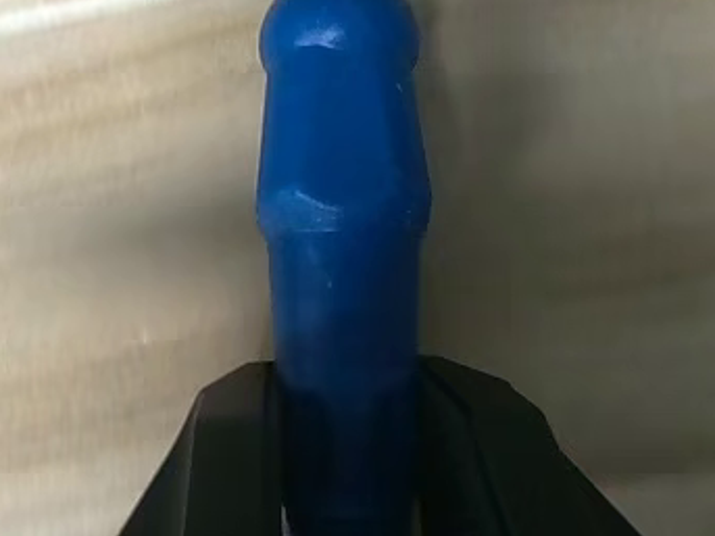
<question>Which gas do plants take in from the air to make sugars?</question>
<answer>Carbon dioxide</answer>
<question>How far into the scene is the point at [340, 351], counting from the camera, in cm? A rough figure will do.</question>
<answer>In camera coordinates, the point at [340, 351] has a depth of 8 centimeters.</answer>
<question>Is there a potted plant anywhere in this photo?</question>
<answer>No, there isn't one.</answer>
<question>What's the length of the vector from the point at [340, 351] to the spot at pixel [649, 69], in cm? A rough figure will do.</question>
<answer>The straight-line distance between the point at [340, 351] and the spot at pixel [649, 69] is 5 centimeters.</answer>
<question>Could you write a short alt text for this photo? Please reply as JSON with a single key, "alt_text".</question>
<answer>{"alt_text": "Close-up of a smooth blue object between dark gripper fingers above a pale, blurry surface"}</answer>
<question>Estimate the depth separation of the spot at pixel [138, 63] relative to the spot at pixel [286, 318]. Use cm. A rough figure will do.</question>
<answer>The spot at pixel [138, 63] is farther from the camera than the spot at pixel [286, 318] by 2 centimeters.</answer>
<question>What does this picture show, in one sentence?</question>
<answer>It shows a close-up of a long, smooth blue object with a flared section, between two dark gripper fingers against a blurry beige background.</answer>
